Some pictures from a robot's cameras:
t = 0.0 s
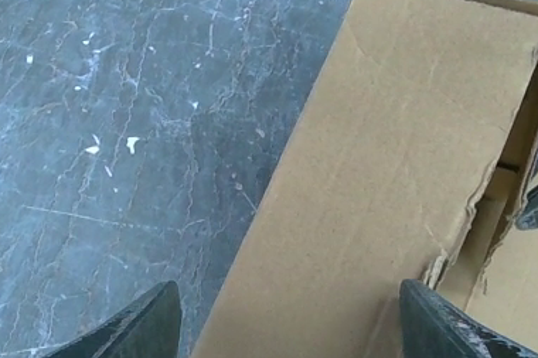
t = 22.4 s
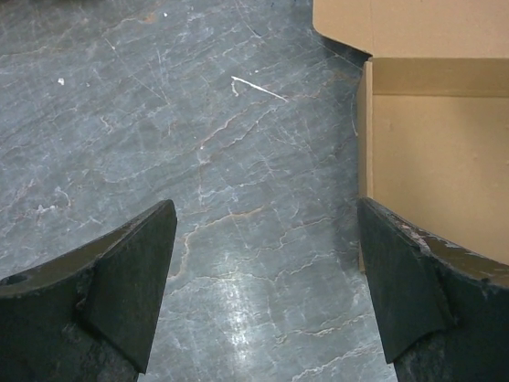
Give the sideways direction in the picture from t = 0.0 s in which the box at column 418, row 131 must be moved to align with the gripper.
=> Left.
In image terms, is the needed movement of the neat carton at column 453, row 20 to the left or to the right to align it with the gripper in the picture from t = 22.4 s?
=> Left.
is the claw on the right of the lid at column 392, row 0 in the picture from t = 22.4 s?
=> Nope.
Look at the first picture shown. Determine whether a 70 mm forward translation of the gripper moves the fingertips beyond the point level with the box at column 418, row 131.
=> Yep.
